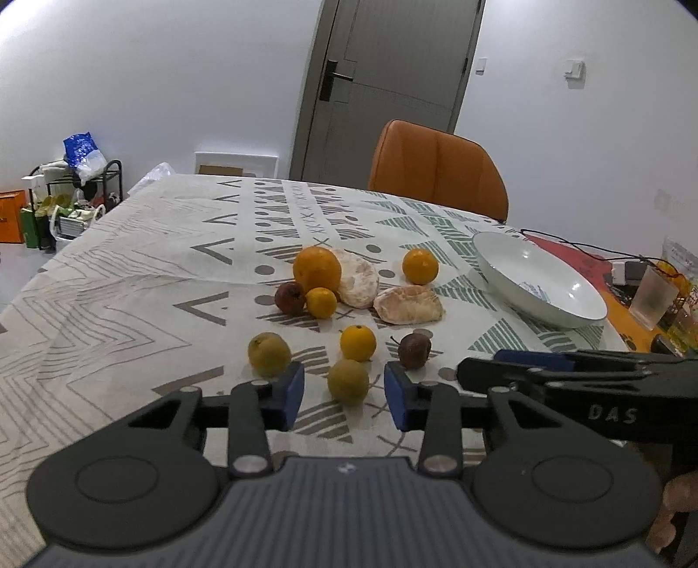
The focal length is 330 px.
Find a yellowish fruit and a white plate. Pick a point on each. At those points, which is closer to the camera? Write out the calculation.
Yellowish fruit: pixel (357, 342), depth ≈ 21.9 cm
White plate: pixel (534, 281), depth ≈ 41.1 cm
Comparison: 21.9 < 41.1
Closer: yellowish fruit
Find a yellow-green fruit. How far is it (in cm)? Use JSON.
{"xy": [267, 351], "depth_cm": 18.8}
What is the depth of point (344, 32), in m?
1.299
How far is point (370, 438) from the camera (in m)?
0.171
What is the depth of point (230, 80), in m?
1.343
